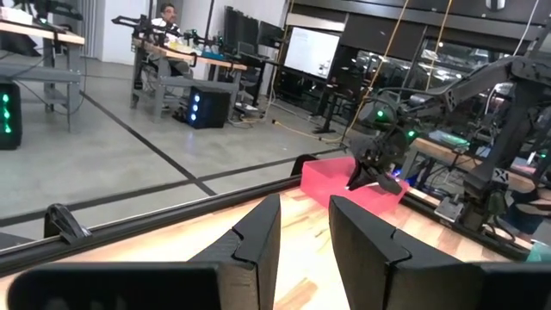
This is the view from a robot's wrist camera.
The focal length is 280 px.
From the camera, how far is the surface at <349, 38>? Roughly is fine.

~176 inches

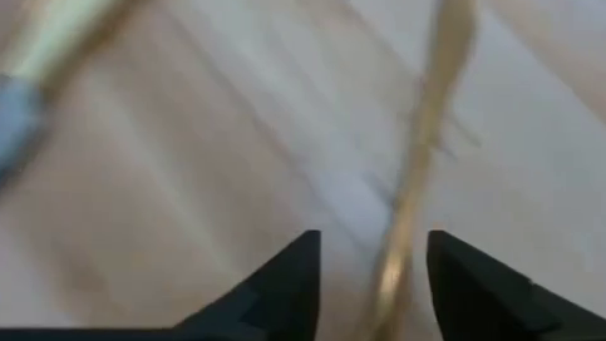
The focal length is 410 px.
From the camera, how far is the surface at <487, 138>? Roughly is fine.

~5 inches

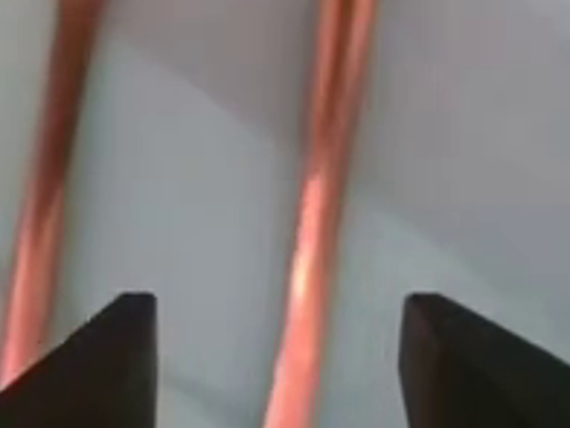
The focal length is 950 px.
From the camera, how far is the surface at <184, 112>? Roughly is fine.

~5 inches

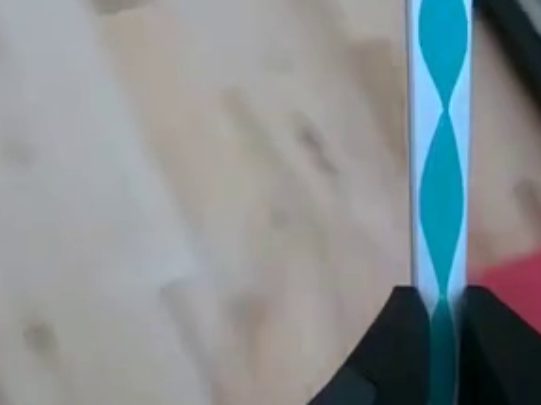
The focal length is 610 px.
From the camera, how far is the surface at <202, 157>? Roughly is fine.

~13 inches

